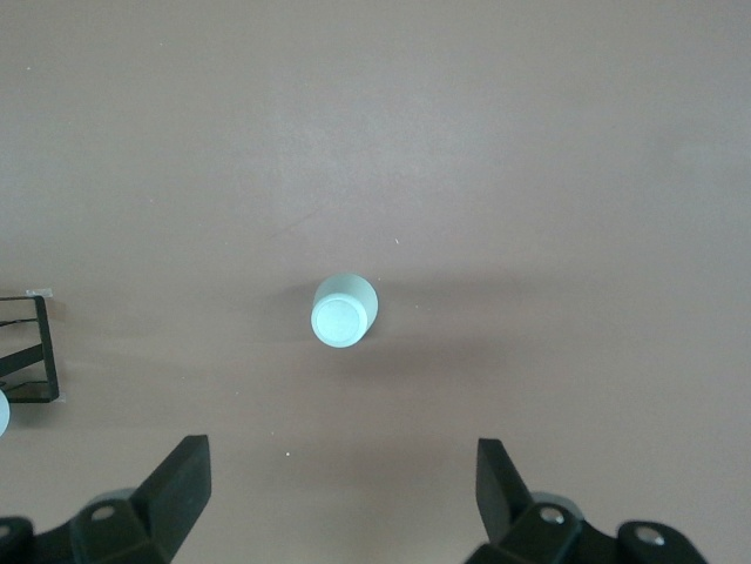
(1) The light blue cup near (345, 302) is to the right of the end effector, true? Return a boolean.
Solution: false
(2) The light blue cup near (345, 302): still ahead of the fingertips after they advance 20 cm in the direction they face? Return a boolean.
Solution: true
